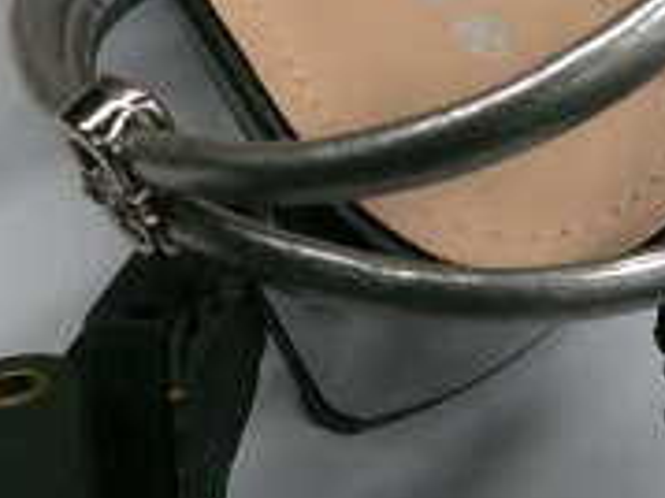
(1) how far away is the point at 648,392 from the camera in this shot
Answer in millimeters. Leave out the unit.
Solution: 128
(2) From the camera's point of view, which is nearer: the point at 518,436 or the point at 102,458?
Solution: point at 102,458
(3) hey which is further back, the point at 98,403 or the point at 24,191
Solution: point at 24,191
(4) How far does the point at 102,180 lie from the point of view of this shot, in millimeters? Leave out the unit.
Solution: 68
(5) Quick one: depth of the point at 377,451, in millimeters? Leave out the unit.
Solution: 120
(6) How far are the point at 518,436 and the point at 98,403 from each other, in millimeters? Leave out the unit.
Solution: 71
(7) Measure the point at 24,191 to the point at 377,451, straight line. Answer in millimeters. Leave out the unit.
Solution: 70
